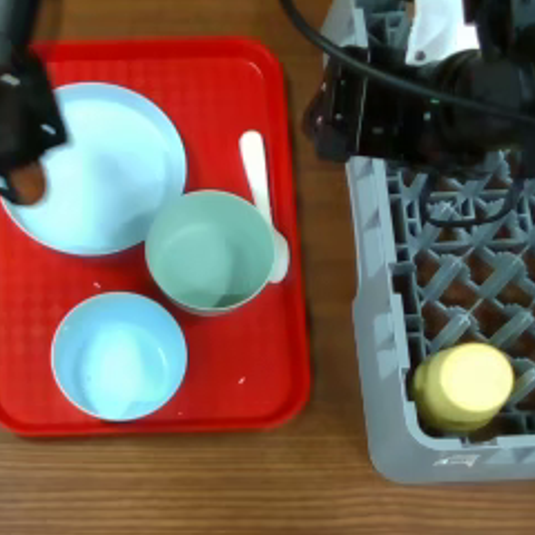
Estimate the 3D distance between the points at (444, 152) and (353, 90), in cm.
7.1
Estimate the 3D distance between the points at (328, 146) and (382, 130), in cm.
3.5
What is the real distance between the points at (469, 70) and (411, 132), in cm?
6.2
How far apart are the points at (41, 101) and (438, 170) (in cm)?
28.6
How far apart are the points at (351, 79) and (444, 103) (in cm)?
7.7
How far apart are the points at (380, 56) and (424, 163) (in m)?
0.071
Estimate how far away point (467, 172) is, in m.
0.647
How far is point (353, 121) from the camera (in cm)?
61.9
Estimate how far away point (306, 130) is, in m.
0.698
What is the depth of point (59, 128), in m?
0.747
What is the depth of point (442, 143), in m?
0.593
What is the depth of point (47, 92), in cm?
74.3
